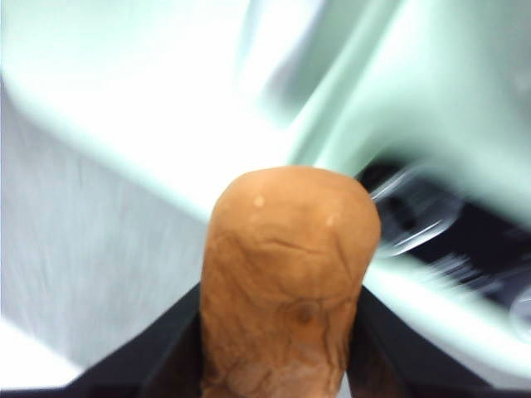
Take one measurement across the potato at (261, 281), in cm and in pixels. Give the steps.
Real size ~ 4.2 cm
Edge pixels: (201, 281), (361, 281)
Size in the image = 361 - 201 = 160 px
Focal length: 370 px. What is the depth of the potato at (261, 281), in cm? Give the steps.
Depth = focal length * real size / size in the image = 370 * 4.2 / 160 = 9.7 cm
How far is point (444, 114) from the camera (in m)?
0.171
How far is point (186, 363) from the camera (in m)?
0.082
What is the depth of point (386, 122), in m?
0.177
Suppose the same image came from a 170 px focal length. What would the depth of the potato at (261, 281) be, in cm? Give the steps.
Depth = focal length * real size / size in the image = 170 * 4.2 / 160 = 4.5 cm
